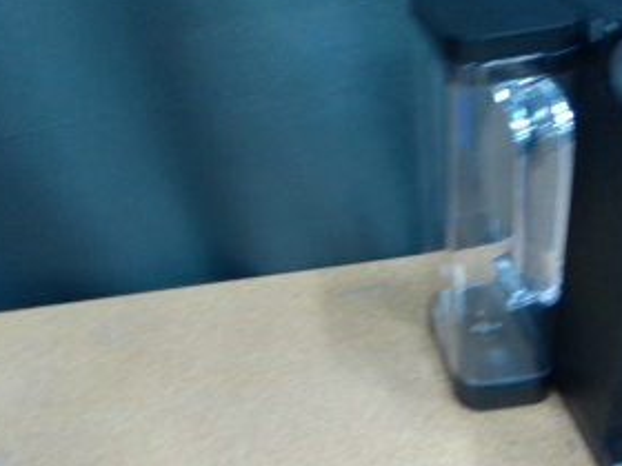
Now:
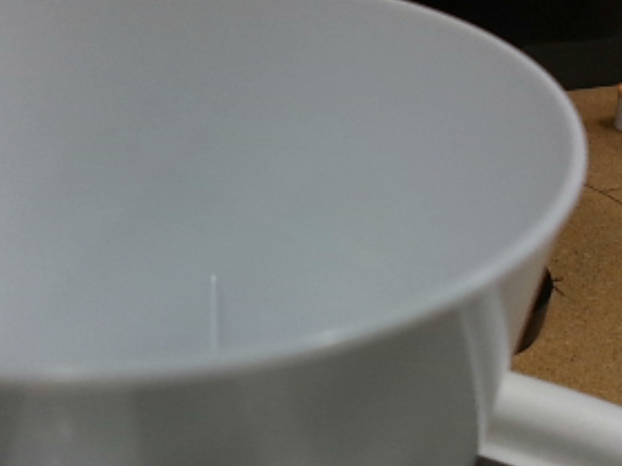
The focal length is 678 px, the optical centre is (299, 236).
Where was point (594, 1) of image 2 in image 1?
out of view
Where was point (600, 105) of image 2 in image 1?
out of view
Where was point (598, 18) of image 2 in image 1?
out of view
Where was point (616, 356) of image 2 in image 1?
out of view
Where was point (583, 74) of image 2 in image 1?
out of view
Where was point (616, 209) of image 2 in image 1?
out of view
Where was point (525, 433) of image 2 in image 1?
out of view
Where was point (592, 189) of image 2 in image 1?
out of view
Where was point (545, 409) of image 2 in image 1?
out of view
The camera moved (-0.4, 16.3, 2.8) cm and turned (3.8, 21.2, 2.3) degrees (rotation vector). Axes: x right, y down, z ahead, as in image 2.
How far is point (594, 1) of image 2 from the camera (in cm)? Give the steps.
In image 1: out of view, so can't triangulate
Estimated depth ≈ 31.3 cm
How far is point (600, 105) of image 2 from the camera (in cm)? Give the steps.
In image 1: out of view, so can't triangulate
Estimated depth ≈ 81.7 cm
